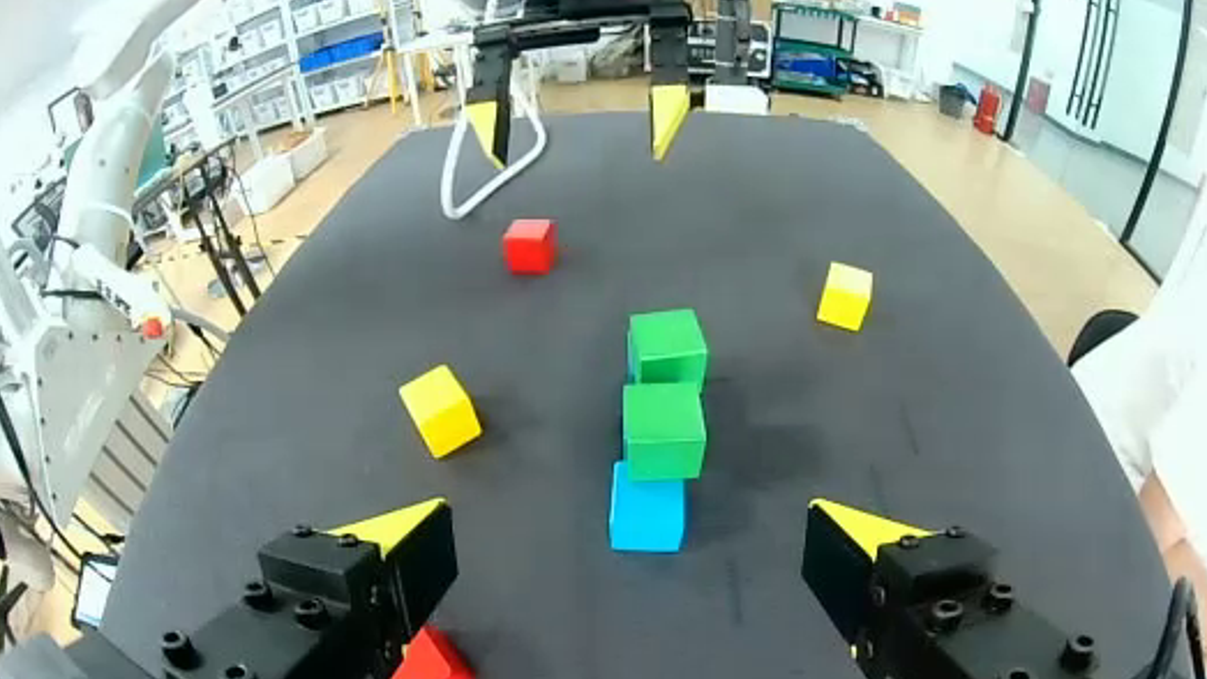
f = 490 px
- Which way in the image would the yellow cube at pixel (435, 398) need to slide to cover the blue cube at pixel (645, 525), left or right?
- Right.
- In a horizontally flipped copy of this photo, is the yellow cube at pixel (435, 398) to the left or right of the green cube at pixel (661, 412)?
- Right.
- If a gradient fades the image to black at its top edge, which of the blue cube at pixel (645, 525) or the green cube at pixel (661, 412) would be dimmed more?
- The green cube.
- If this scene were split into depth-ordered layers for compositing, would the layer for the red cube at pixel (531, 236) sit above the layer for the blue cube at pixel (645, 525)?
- No.
